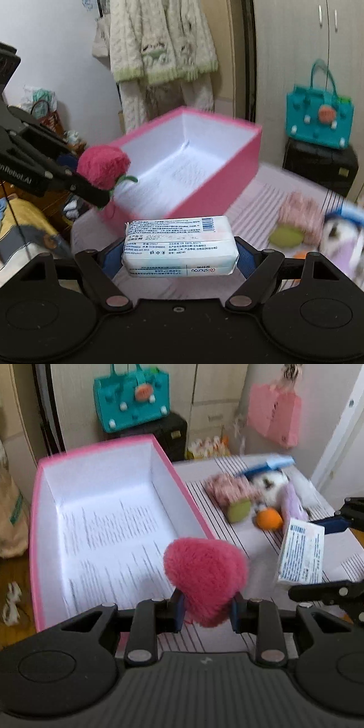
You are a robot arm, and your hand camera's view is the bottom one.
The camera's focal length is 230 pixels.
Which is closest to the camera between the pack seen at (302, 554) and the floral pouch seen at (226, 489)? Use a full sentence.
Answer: Of the pack seen at (302, 554) and the floral pouch seen at (226, 489), the shallower in depth is the pack.
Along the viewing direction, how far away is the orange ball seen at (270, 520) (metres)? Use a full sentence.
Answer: Looking through the camera, the orange ball seen at (270, 520) is about 0.377 m away.
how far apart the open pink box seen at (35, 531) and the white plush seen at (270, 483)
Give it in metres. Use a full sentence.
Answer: The distance separating the open pink box seen at (35, 531) and the white plush seen at (270, 483) is roughly 0.391 m.
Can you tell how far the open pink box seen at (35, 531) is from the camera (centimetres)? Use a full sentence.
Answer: The depth of the open pink box seen at (35, 531) is 23.9 cm.
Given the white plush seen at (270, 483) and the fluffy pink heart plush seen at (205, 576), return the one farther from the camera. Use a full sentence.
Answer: Between the white plush seen at (270, 483) and the fluffy pink heart plush seen at (205, 576), the object deeper in the scene is the white plush.
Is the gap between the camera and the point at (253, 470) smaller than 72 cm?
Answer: yes
